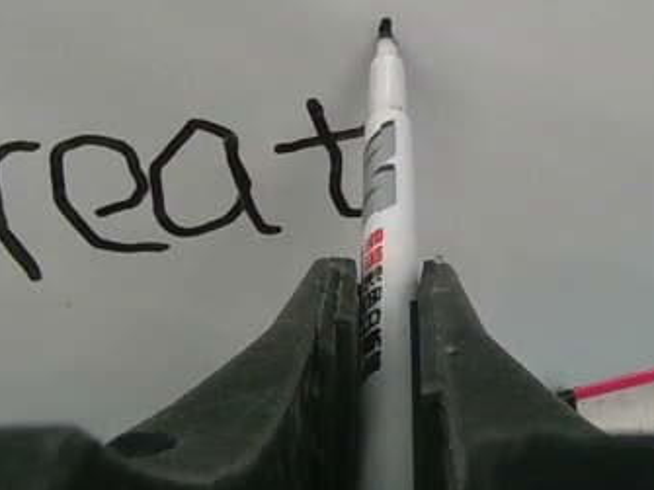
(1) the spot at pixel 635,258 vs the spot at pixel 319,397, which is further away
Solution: the spot at pixel 635,258
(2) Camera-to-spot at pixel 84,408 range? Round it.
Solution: 26 cm
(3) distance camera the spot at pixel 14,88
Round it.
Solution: 20 cm
